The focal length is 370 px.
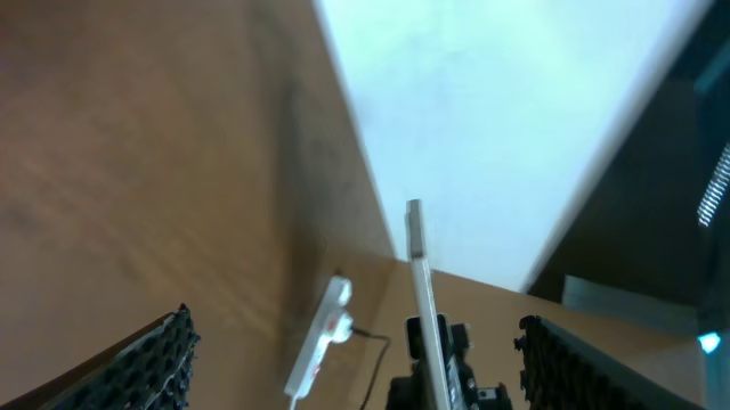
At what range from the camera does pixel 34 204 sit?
0.704ft

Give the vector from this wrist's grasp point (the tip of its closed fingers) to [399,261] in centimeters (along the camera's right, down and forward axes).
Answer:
(10.0, 13.8, 104.8)

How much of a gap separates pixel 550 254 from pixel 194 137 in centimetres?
75.2

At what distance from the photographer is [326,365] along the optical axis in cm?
76.8

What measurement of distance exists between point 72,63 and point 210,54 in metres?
0.106

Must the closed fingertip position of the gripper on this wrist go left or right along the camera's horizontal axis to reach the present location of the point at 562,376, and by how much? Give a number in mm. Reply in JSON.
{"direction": "right", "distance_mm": 42}

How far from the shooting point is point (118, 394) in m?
0.066

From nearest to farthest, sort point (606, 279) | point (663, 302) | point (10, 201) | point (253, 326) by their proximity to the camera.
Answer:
point (10, 201) → point (253, 326) → point (606, 279) → point (663, 302)

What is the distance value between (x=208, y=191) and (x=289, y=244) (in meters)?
0.181

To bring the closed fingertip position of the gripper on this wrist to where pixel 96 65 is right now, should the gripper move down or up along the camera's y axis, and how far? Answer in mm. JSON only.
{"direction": "up", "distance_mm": 120}

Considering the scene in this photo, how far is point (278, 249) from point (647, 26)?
1.518 ft

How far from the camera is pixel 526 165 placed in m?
0.577

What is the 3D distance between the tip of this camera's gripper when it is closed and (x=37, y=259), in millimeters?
237

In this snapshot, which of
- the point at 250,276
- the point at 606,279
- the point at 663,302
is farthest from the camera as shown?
the point at 663,302

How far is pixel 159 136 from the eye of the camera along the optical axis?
0.277 m

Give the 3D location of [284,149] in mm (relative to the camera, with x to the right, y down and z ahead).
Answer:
(-98, -66, 439)

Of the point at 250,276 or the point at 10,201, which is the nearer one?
the point at 10,201

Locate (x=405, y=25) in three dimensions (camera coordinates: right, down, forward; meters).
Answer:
(0.043, -0.206, 0.422)

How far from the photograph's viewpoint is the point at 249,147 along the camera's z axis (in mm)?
377

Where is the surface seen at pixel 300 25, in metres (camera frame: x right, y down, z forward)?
(-0.074, -0.199, 0.408)

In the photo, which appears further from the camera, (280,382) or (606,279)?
(606,279)

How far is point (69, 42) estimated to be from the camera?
21.1cm

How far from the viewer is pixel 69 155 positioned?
0.225m

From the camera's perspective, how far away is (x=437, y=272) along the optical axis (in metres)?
1.110

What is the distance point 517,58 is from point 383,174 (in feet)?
1.182

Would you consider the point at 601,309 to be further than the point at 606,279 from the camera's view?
Yes
